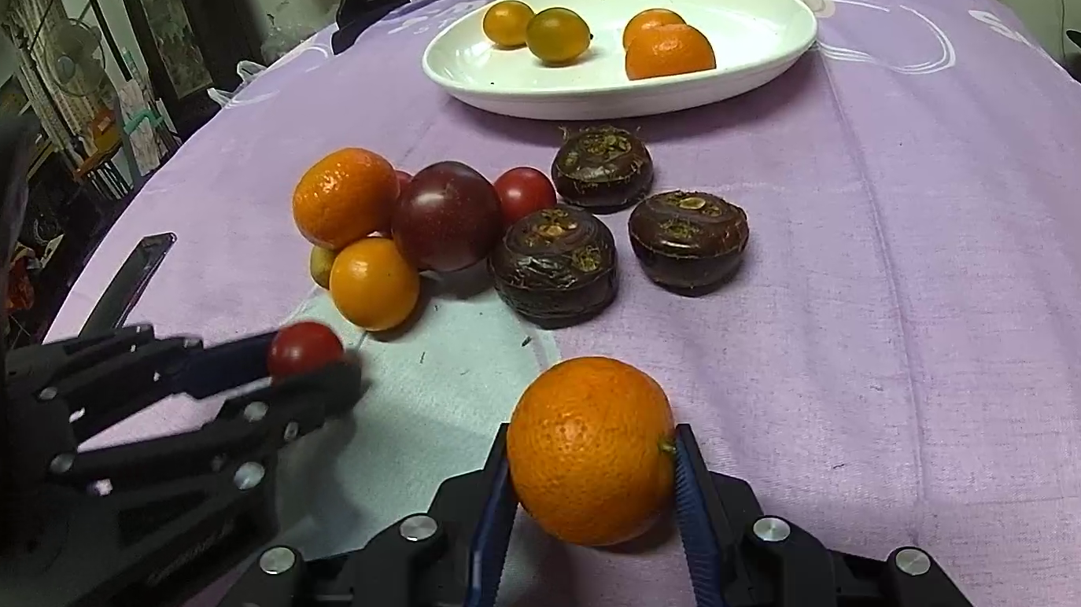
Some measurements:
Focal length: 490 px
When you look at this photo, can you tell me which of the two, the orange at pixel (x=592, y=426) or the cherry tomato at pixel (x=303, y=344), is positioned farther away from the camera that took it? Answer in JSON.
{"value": "cherry tomato"}
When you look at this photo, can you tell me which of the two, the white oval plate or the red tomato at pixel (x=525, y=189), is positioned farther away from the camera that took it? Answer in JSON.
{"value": "white oval plate"}
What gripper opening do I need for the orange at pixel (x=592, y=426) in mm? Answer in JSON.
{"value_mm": 36}
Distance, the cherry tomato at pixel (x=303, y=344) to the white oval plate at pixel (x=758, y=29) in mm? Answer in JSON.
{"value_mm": 328}
